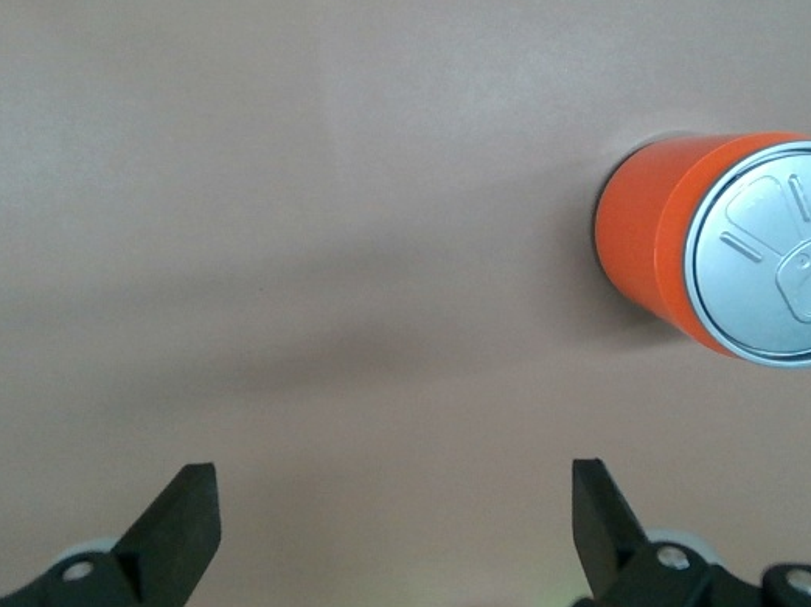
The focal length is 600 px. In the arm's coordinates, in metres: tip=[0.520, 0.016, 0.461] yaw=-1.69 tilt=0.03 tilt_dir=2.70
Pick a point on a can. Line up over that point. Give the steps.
Can: pixel (765, 241)
Where the gripper would land: (425, 244)
Offset right in the picture ≈ 0.245 m
Offset up in the picture ≈ 0.025 m
Picture right, in the arm's axes = (cos(yaw), sin(yaw)) = (cos(-1.69), sin(-1.69)) = (-0.119, -0.993)
Picture up, in the arm's axes = (-sin(yaw), cos(yaw)) = (0.993, -0.119)
Move = offset right * picture right + offset up * picture up = 0.245 * (-0.119, -0.993) + 0.025 * (0.993, -0.119) = (-0.004, -0.246) m
Target = tip + move = (0.520, 0.016) + (-0.004, -0.246) = (0.516, -0.230) m
Length of the move = sqrt((-0.004)^2 + (-0.246)^2) = 0.246 m
Lined up before moving (within 0.02 m)? 0.246 >= 0.02, so no
